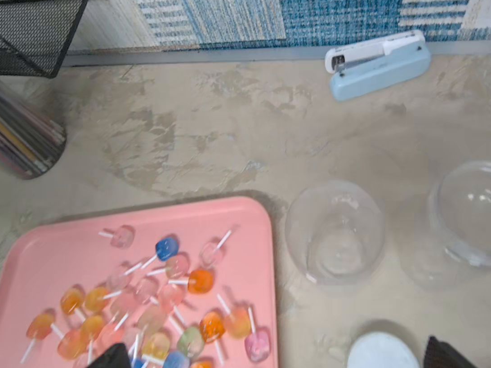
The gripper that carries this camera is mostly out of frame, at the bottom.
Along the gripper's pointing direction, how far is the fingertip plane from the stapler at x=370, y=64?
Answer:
28.6 centimetres
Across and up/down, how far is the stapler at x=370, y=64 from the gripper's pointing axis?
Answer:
right 9.4 centimetres / up 5.7 centimetres
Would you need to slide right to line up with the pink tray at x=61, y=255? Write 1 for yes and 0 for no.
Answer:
0
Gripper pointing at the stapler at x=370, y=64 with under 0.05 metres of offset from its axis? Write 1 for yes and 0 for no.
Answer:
0
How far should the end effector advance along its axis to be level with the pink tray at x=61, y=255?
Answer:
20.8 centimetres
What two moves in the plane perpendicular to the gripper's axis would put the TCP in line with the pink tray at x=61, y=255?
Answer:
left 24.5 centimetres / down 12.2 centimetres
